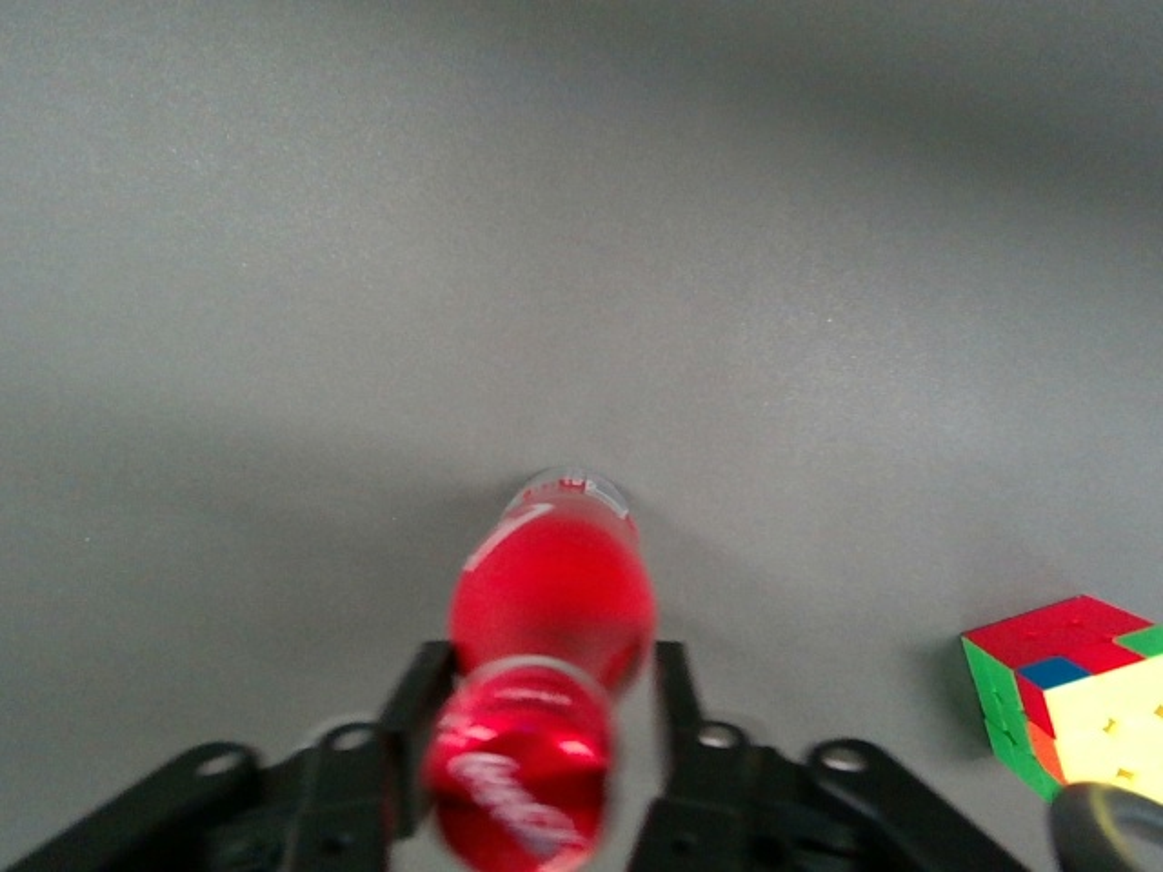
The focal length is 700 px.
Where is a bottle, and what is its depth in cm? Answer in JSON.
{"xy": [551, 622], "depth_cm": 14.4}
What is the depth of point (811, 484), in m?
0.289
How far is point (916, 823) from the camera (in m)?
0.085
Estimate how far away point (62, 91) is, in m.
0.273
